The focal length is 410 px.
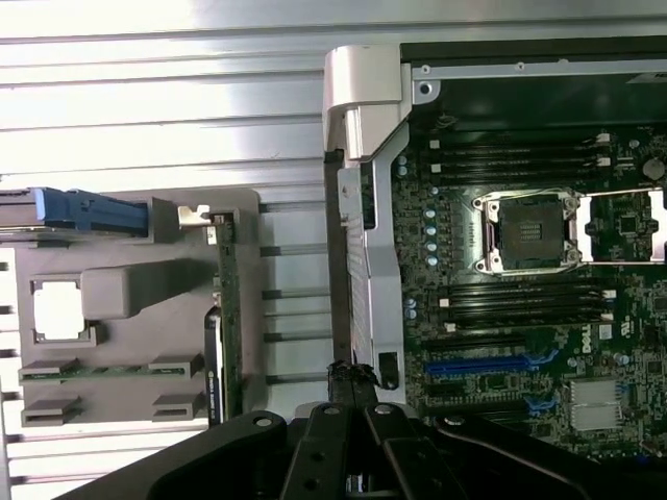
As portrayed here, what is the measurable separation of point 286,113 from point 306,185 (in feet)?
0.226

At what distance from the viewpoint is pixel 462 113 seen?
29.9cm

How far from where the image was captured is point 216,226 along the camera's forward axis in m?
0.292

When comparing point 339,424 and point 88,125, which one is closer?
point 339,424

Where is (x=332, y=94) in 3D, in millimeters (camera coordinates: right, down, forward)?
(0, -84, 213)

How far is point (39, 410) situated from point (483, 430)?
388mm

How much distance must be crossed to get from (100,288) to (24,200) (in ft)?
0.197

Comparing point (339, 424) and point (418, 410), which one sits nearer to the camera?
point (339, 424)

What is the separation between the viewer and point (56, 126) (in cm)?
37.0

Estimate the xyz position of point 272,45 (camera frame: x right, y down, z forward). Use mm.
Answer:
(-55, -191, 371)

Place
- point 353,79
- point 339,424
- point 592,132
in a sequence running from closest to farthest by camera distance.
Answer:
1. point 339,424
2. point 353,79
3. point 592,132

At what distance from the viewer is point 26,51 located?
367 millimetres

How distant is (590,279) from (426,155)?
18.5cm

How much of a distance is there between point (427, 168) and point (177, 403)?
0.971 feet

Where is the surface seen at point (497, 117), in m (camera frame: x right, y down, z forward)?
(0.130, -0.108, 0.321)

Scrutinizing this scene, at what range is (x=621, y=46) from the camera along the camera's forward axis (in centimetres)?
21.1

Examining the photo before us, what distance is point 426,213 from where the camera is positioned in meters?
0.354

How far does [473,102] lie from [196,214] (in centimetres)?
19.2

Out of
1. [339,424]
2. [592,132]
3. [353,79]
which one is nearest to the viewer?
[339,424]

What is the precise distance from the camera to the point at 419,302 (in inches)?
14.31

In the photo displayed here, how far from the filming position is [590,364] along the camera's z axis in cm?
37.0

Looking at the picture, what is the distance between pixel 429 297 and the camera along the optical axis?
0.363 m

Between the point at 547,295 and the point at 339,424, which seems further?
the point at 547,295
